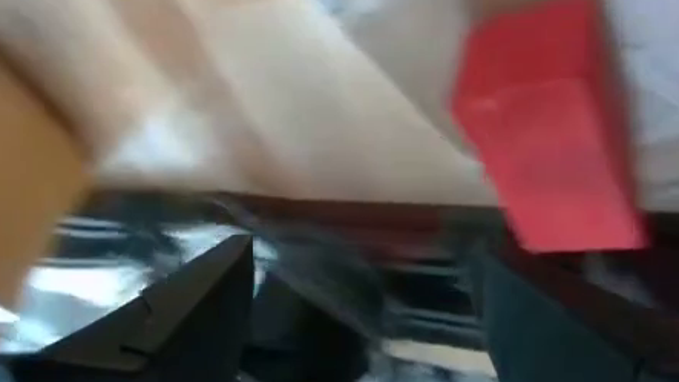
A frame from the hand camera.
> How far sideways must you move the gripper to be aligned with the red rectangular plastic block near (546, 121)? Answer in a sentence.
With respect to the gripper tips, the lateral displacement of the red rectangular plastic block near (546, 121) is 1.6 in to the right.
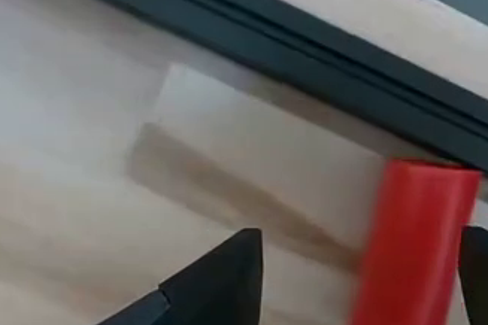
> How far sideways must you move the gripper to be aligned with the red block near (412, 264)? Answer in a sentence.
With respect to the gripper tips, the lateral displacement of the red block near (412, 264) is 0.7 in to the right.
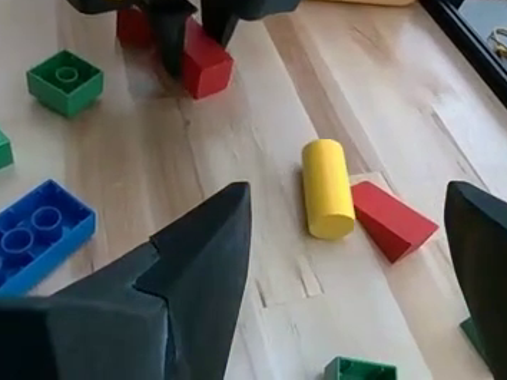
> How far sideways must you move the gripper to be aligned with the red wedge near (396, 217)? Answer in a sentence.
With respect to the gripper tips, the lateral displacement of the red wedge near (396, 217) is 2.0 in to the right.
